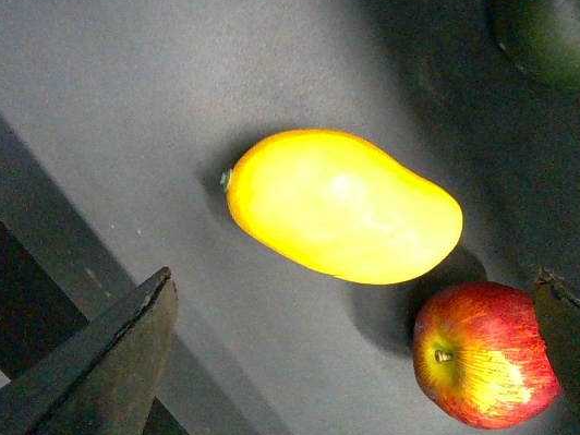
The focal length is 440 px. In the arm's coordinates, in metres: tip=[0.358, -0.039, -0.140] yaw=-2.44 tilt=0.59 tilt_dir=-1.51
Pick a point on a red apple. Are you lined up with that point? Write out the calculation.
Red apple: pixel (484, 352)
Going straight down, the gripper lands at: (255, 224)
Offset right in the picture ≈ 0.102 m
Offset up in the picture ≈ -0.060 m
Picture right, in the arm's axes = (cos(yaw), sin(yaw)) = (cos(-2.44), sin(-2.44)) = (-0.764, -0.645)
Picture up, in the arm's axes = (-sin(yaw), cos(yaw)) = (0.645, -0.764)
Move = offset right · picture right + offset up · picture up = 0.102 · (-0.764, -0.645) + (-0.060) · (0.645, -0.764) = (-0.117, -0.020) m
Goal = tip + move = (0.358, -0.039) + (-0.117, -0.020) = (0.241, -0.059) m
Length of the move = √((-0.117)² + (-0.020)²) = 0.119 m
Lined up (within 0.02 m)? 0.119 ≥ 0.02, so no
